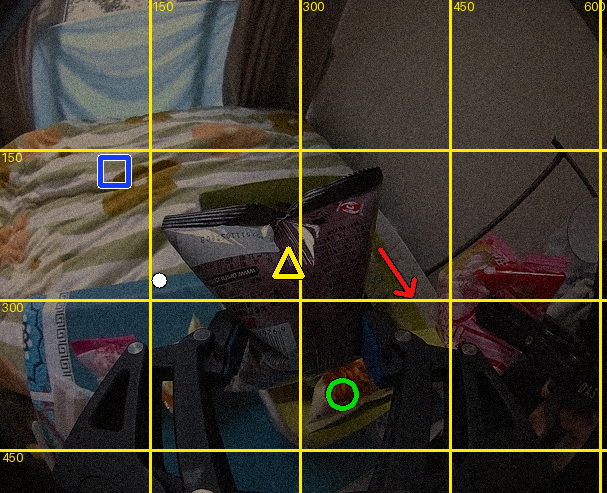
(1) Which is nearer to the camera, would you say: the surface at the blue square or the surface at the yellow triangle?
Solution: The surface at the yellow triangle.
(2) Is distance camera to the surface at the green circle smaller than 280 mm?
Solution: Yes.
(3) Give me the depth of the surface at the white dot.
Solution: Approximately 325 mm.
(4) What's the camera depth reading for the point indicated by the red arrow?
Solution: Approximately 320 mm.
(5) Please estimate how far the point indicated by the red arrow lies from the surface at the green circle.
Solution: Approximately 196 mm.
